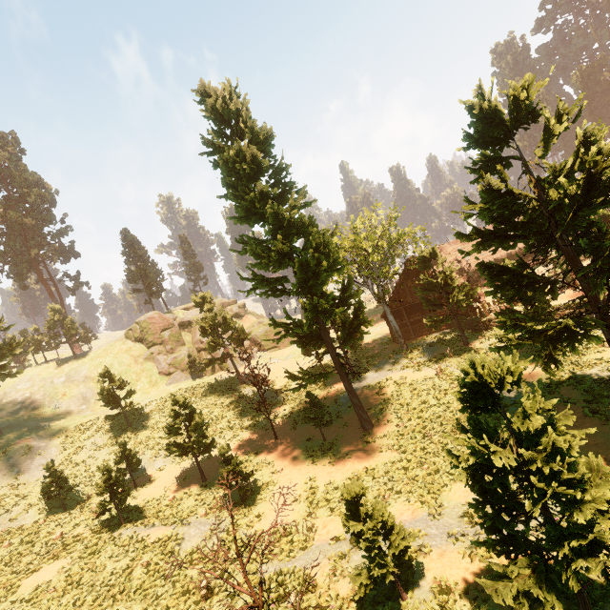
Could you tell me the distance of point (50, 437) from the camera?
29.0 meters

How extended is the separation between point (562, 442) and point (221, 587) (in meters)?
13.4

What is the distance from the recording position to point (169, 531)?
50.9 ft

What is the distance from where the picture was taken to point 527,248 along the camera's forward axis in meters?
13.8

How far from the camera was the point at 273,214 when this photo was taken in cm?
1722

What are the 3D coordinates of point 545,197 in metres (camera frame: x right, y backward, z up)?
(9.28, -11.76, 4.13)

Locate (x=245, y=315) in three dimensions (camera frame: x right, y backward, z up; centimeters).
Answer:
(-1294, -6625, -238)

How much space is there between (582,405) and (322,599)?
1343 centimetres

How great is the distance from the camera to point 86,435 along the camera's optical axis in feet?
94.9

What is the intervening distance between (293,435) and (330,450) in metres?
4.53

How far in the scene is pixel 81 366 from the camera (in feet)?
140

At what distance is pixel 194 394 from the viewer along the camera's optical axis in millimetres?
33875

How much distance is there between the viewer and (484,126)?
39.0 ft

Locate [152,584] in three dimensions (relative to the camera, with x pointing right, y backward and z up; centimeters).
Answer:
(-626, -1248, -1145)

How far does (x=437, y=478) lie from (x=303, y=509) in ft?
22.7

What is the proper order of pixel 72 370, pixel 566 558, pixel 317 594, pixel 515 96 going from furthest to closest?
pixel 72 370 → pixel 515 96 → pixel 317 594 → pixel 566 558

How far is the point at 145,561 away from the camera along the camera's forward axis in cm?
1368

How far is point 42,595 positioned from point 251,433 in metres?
14.7

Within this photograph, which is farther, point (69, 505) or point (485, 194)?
point (69, 505)

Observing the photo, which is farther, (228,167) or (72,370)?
(72,370)

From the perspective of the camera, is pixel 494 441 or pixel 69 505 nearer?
pixel 494 441

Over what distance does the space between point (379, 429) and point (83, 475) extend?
939 inches

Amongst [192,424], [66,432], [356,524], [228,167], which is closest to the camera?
[356,524]
